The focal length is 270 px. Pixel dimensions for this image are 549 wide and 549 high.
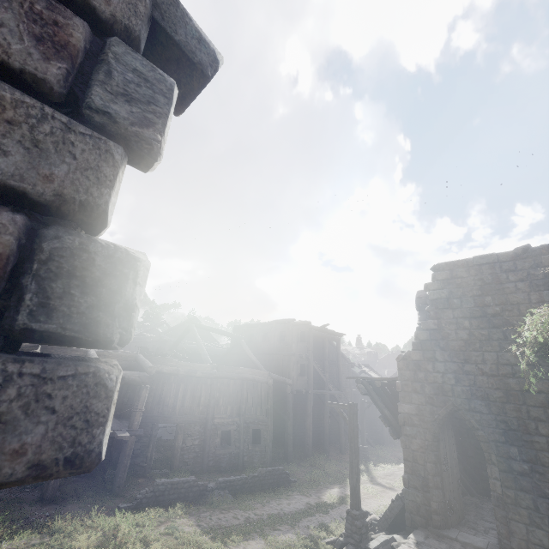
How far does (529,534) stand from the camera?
8117 millimetres

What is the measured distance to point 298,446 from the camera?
23719 millimetres

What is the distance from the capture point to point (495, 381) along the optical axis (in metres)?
9.61

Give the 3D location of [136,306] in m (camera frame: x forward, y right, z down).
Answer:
(1.02, -0.51, 0.12)

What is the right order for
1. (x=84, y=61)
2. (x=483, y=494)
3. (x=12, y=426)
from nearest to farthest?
1. (x=12, y=426)
2. (x=84, y=61)
3. (x=483, y=494)

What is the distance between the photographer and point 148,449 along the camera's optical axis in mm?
14117

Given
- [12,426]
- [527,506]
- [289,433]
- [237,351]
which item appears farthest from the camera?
[237,351]

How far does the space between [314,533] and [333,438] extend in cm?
1867

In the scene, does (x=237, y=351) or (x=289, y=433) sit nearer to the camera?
(x=289, y=433)

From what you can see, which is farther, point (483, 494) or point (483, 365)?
point (483, 494)

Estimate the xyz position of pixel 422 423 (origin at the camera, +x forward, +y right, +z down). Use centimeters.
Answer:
(1066, 574, 578)

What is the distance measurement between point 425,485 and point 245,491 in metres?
8.02

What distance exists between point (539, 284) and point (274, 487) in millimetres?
15430

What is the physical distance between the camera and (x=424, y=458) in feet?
33.8

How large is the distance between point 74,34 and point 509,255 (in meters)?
13.4

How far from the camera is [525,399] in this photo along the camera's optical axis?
899cm

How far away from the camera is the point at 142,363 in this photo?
44.7ft

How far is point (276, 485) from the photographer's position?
1502cm

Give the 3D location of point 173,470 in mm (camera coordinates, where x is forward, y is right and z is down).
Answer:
(13773, -5057, 9835)

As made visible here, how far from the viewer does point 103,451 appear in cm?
91

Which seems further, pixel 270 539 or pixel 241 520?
pixel 241 520

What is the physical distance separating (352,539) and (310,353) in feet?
48.9

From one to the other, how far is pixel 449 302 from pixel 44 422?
1307cm
